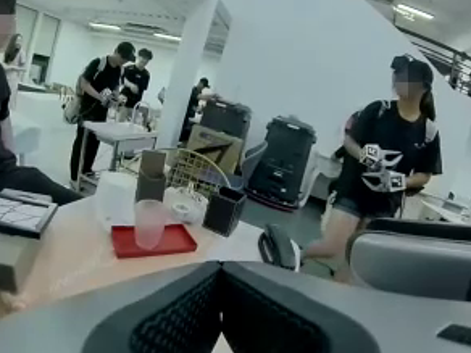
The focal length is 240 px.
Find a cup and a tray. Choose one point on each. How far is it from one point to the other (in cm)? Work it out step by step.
Cup: at (149, 213), depth ≈ 54.1 cm
Tray: at (175, 239), depth ≈ 58.8 cm
Gap in the image plane ≈ 9.4 cm
Depth gap = 58.8 - 54.1 = 4.7 cm
Straight-line distance = √(gap in the image plane² + depth gap²) = √(9.4² + 4.7²) = 10.5 cm
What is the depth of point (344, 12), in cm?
297.9
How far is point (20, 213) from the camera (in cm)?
37.6
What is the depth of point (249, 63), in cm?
336.9
